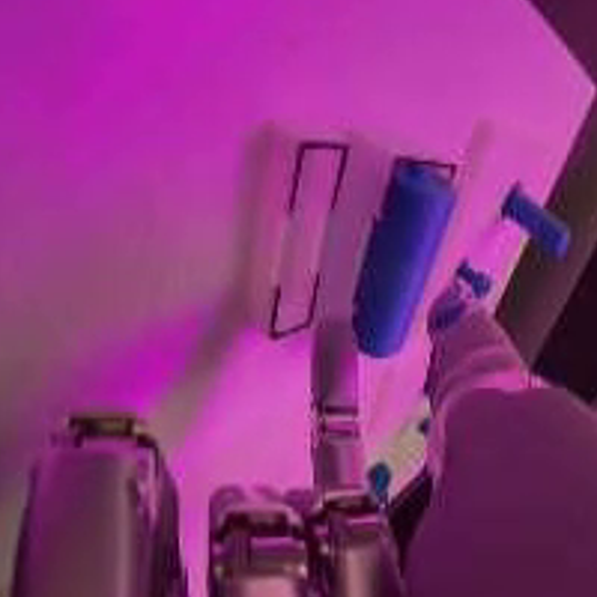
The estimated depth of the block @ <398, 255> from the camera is 0.14m.
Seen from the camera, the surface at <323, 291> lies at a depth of 0.15m.
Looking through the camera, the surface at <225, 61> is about 0.10m away.
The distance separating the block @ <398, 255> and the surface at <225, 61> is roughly 0.08m.
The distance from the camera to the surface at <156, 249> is 0.11m.
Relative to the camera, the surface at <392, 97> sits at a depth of 0.14m.
